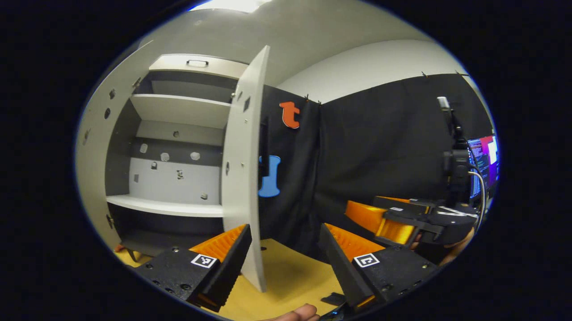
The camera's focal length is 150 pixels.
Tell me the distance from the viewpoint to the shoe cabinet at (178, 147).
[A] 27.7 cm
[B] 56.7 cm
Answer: B
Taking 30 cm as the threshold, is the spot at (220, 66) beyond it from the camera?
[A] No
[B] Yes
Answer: B
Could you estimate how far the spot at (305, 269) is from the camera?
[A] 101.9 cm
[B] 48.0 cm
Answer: B
